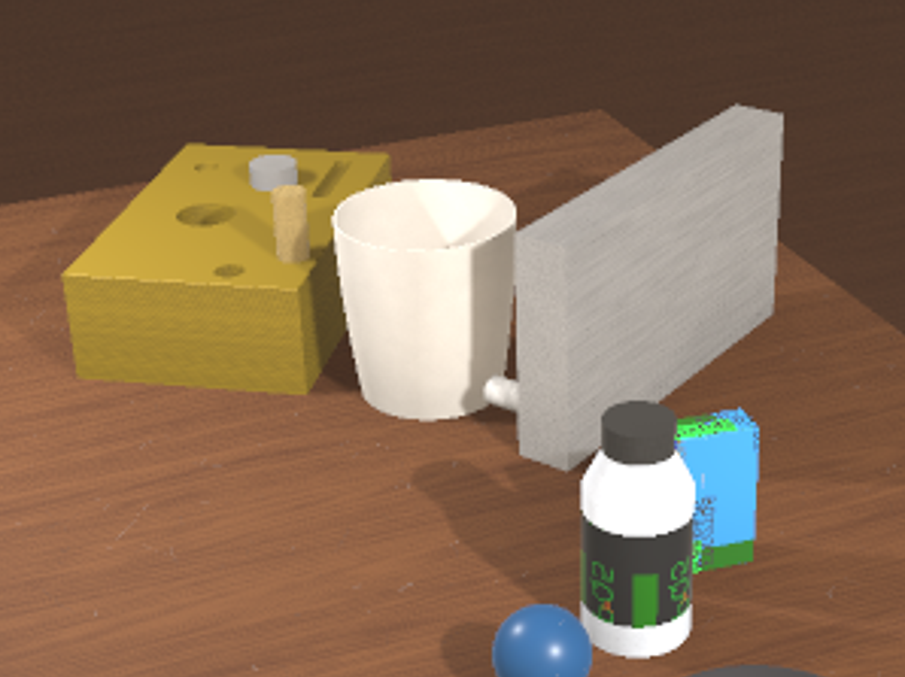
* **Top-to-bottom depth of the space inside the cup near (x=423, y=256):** 9.6 cm
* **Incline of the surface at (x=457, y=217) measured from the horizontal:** 87 deg
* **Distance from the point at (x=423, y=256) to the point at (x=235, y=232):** 16.0 cm
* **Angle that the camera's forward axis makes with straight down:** 63 deg
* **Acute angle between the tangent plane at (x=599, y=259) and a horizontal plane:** 90 deg
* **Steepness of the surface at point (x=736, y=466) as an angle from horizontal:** 90 deg
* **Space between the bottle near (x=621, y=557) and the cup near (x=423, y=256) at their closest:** 16.9 cm
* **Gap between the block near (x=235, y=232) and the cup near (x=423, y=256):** 1.9 cm
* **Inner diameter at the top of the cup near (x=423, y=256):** 9.1 cm
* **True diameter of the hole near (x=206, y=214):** 3.3 cm
